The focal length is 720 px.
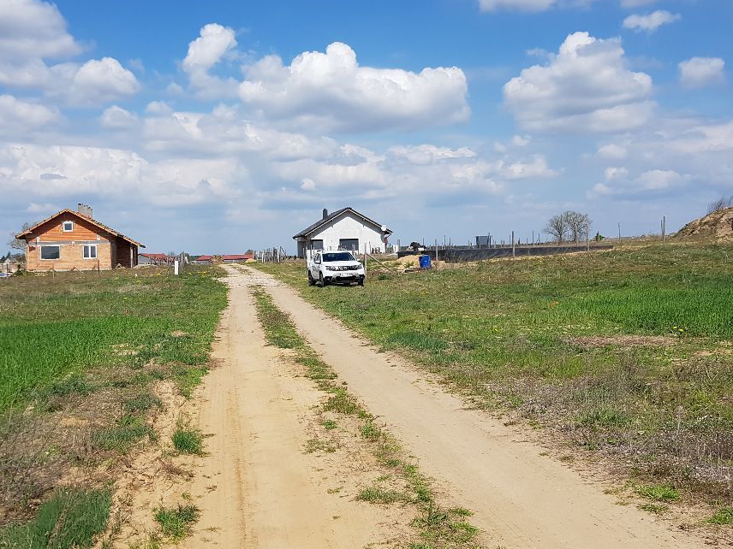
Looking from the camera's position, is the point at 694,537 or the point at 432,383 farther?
the point at 432,383

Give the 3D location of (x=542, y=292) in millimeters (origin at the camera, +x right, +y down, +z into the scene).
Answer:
(7644, 744, 32619)

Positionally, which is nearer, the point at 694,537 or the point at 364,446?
the point at 694,537

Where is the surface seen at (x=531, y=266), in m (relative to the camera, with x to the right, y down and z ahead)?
(9.92, -0.53, 45.05)

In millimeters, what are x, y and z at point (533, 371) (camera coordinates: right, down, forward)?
(3127, 1833, 14188)

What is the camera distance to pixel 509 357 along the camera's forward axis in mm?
15668

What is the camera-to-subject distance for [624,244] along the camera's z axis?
2516 inches

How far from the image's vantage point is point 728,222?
196 ft

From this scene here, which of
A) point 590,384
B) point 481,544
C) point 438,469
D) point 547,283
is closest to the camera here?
point 481,544

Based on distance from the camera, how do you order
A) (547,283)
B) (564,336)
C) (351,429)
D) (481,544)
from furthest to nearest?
1. (547,283)
2. (564,336)
3. (351,429)
4. (481,544)

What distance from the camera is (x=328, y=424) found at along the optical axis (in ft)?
35.4

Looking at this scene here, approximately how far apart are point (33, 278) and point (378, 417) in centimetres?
5608

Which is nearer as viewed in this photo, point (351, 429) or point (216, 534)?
point (216, 534)

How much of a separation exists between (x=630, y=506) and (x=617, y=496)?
30cm

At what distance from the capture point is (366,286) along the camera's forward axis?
42.5m

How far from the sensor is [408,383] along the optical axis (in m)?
13.8

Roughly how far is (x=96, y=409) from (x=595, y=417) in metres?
7.75

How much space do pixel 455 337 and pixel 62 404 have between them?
10.1 meters

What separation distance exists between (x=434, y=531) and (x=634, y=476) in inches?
110

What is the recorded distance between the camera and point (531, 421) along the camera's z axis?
10766mm

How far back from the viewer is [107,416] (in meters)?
11.2

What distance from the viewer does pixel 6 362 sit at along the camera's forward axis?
1513cm

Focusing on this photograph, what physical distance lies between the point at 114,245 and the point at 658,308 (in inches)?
2314
